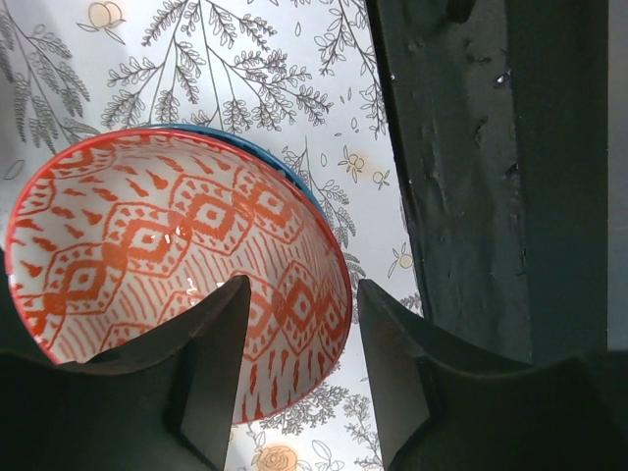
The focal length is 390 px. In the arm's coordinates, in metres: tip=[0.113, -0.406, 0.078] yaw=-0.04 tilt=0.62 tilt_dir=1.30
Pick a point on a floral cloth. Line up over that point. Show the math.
Floral cloth: at (278, 73)
Spot straight below the gripper: (300, 280)
Error right in the image: about -0.003 m
Error up in the image: about 0.084 m
Image right, in the arm's axes = (cos(yaw), sin(yaw)) = (cos(-0.04), sin(-0.04)) = (0.999, -0.040)
Image up, in the arm's axes = (-sin(yaw), cos(yaw)) = (0.040, 0.999)
Move = error right * image right + error up * image up = -0.003 * (0.999, -0.040) + 0.084 * (0.040, 0.999) = (0.000, 0.084) m
New position = tip + move = (0.113, -0.406) + (0.000, 0.084) = (0.113, -0.322) m
Length of the move = sqrt(0.000^2 + 0.084^2) = 0.084 m
Lined up before moving (within 0.02 m)? 0.084 >= 0.02, so no
